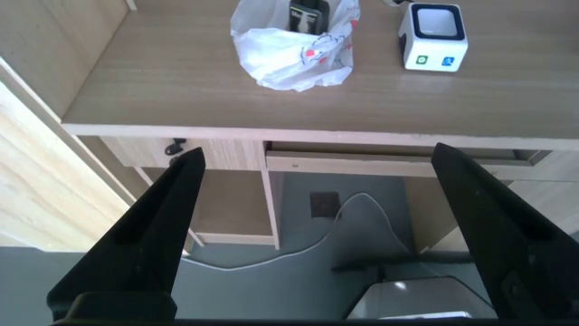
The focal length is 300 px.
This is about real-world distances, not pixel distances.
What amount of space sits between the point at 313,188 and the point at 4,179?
0.934 metres

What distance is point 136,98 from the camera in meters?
0.507

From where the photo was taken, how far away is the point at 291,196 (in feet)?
4.002

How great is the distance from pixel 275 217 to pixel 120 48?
1.849 feet

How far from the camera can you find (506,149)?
54.8 cm

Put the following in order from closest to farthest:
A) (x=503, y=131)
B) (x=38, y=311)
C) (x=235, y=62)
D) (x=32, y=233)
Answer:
1. (x=503, y=131)
2. (x=235, y=62)
3. (x=32, y=233)
4. (x=38, y=311)

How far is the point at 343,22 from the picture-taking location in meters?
0.514

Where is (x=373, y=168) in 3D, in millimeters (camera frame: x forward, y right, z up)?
(593, 162, 0)

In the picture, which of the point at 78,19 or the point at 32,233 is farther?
the point at 32,233

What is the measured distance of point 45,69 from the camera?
44.5 centimetres

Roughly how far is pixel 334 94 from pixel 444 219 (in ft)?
1.972

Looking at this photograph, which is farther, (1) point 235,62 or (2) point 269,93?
(1) point 235,62

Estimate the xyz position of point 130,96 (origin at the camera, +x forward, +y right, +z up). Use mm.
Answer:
(509, -280, 126)

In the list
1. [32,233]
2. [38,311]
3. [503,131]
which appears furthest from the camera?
[38,311]

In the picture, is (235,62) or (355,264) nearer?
(235,62)

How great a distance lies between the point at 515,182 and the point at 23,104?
881 millimetres

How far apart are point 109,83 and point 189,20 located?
0.229 meters

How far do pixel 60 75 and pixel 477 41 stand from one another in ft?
2.530

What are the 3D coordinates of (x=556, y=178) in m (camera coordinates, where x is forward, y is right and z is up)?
(0.595, 0.531, -0.019)

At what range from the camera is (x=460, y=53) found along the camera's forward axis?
0.515m

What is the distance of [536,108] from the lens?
499 millimetres

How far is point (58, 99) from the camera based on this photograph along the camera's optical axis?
471mm

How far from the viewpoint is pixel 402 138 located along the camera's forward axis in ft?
1.551
